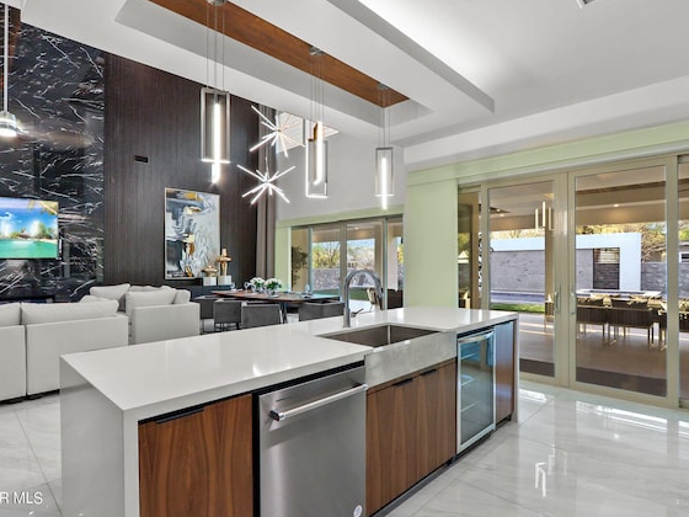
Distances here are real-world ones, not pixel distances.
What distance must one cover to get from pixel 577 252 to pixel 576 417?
1.69 m

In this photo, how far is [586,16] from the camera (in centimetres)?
254

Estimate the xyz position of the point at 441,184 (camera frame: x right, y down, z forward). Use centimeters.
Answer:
(123, -95, 518)

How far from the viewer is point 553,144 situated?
4.22 m

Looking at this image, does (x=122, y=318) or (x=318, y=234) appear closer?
(x=122, y=318)

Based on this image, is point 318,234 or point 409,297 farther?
point 318,234

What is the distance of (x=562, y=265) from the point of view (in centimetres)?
433

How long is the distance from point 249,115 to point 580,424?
8889 mm

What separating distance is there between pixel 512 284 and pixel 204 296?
18.3ft

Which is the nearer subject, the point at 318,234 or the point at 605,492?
the point at 605,492

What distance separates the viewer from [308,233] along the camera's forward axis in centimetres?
871

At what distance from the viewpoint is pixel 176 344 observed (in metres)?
2.01

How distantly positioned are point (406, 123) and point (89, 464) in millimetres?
3845

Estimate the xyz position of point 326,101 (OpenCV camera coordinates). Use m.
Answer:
(-0.16, -1.43, 3.75)

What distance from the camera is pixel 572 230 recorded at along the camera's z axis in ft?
14.0

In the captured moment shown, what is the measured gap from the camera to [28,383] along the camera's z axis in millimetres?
3782

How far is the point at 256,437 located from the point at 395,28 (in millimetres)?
2507

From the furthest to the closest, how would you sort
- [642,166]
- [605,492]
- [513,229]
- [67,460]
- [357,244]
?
[357,244] → [513,229] → [642,166] → [605,492] → [67,460]

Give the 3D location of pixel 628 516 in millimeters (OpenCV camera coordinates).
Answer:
(1465, 1331, 2087)

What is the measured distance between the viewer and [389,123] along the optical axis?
14.3ft

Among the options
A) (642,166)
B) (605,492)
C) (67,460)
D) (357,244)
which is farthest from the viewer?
(357,244)

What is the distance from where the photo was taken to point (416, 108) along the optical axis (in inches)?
162

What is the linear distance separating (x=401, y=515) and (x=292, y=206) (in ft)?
24.0
